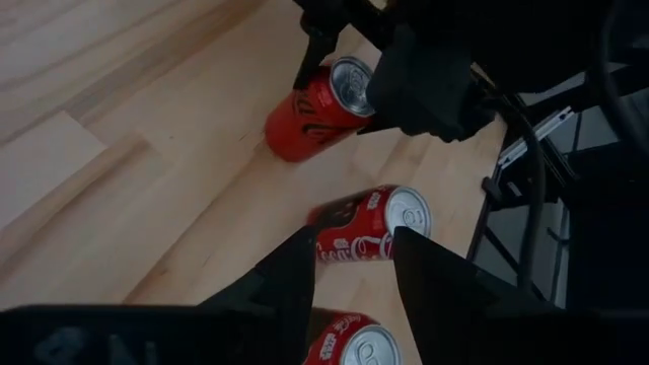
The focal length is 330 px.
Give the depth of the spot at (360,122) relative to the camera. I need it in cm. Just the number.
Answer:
27.5
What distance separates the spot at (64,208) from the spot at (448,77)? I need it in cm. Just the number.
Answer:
28.7
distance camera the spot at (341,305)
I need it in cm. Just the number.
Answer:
36.0
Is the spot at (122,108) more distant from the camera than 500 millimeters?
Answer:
no
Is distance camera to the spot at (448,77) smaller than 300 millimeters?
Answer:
yes
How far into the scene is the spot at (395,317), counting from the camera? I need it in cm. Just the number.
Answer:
39.8
